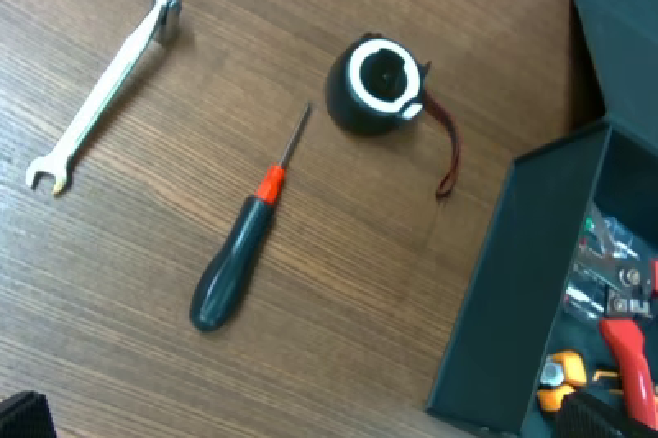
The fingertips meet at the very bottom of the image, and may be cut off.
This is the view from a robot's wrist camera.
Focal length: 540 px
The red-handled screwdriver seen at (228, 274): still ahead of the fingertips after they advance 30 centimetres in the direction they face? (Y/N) N
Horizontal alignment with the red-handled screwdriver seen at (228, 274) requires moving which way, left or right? Left
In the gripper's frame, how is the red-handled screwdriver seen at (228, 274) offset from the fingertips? 4.1 centimetres to the left, 7.3 centimetres down, 17.1 centimetres forward
